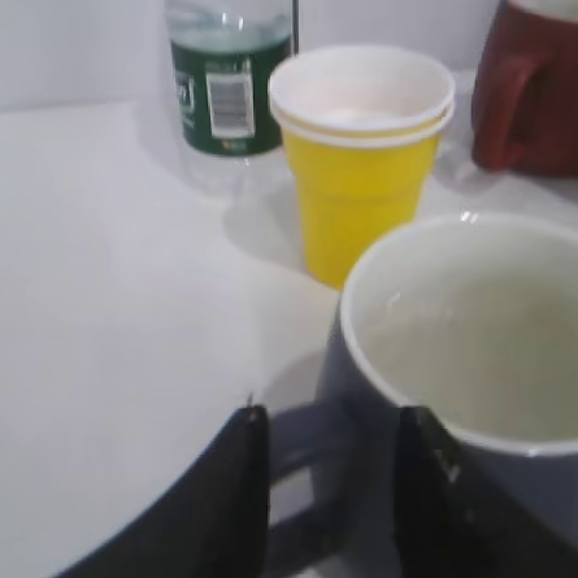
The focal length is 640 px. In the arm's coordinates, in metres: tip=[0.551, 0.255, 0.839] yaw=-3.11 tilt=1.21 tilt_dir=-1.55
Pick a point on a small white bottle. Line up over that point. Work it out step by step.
Small white bottle: at (229, 37)
Going straight down, the gripper lands: below the picture
Offset right in the picture: about -0.042 m
Offset up in the picture: about 0.215 m
Picture right, in the arm's axes = (cos(yaw), sin(yaw)) = (cos(-3.11), sin(-3.11)) = (-1.000, -0.032)
Picture up, in the arm's axes = (-sin(yaw), cos(yaw)) = (0.032, -1.000)
Move = offset right * picture right + offset up * picture up = -0.042 * (-1.000, -0.032) + 0.215 * (0.032, -1.000) = (0.049, -0.214) m
Goal = tip + move = (0.551, 0.255) + (0.049, -0.214) = (0.600, 0.041) m
Distance to move = sqrt(0.049^2 + (-0.214)^2) = 0.220 m
Lined up before the move (within 0.02 m)? 0.220 >= 0.02, so no
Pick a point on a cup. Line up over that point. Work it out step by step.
Cup: at (564, 83)
Going straight down, the gripper lands: below the picture
Offset right in the picture: about 0.116 m
Offset up in the picture: about 0.231 m
Picture right, in the arm's axes = (cos(yaw), sin(yaw)) = (cos(-3.11), sin(-3.11)) = (-1.000, -0.032)
Picture up, in the arm's axes = (-sin(yaw), cos(yaw)) = (0.032, -1.000)
Move = offset right * picture right + offset up * picture up = 0.116 * (-1.000, -0.032) + 0.231 * (0.032, -1.000) = (-0.109, -0.235) m
Goal = tip + move = (0.551, 0.255) + (-0.109, -0.235) = (0.442, 0.020) m
Distance to move = sqrt((-0.109)^2 + (-0.235)^2) = 0.259 m
Lined up before the move (within 0.02 m)? 0.259 >= 0.02, so no
